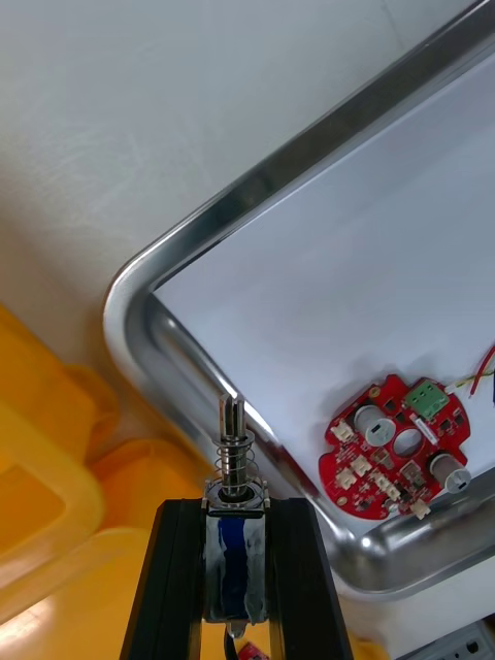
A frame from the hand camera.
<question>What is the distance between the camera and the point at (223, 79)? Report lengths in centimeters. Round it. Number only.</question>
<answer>16</answer>
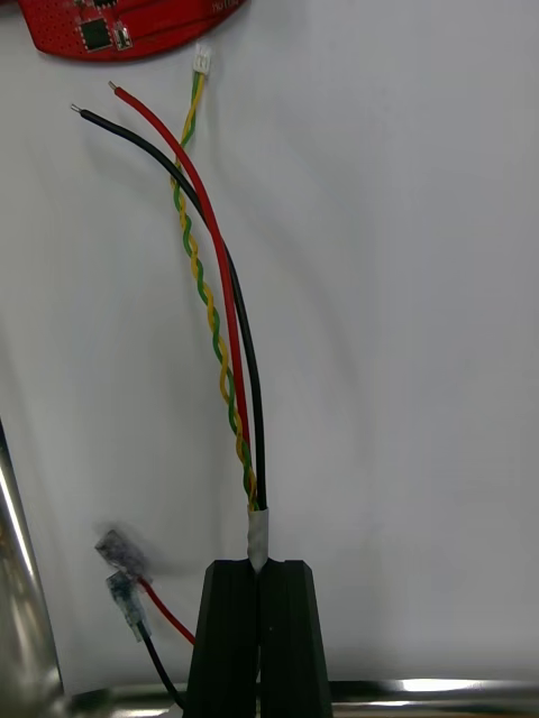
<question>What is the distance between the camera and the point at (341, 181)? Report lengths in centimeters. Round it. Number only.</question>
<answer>11</answer>
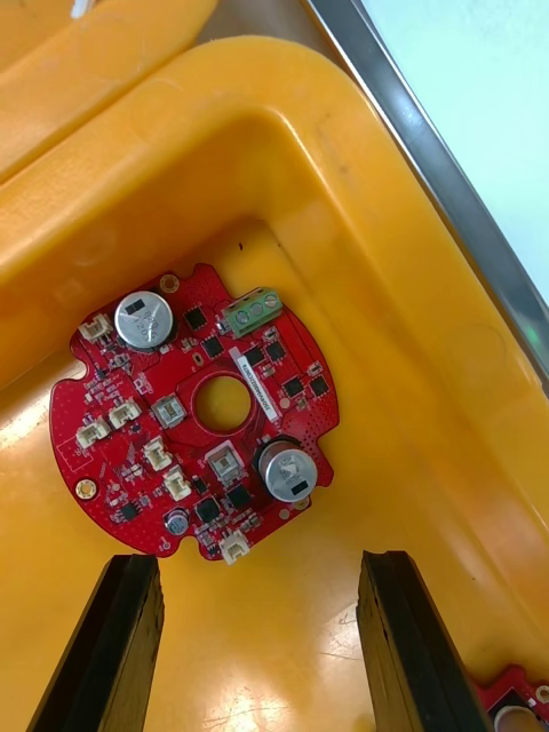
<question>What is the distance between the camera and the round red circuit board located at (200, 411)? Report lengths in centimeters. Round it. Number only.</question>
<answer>15</answer>
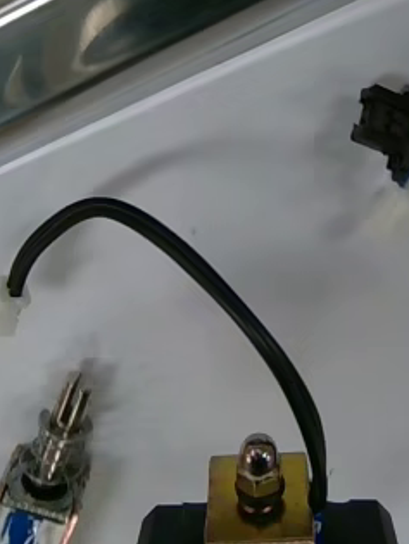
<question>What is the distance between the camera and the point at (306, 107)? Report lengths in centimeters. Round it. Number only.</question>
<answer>10</answer>
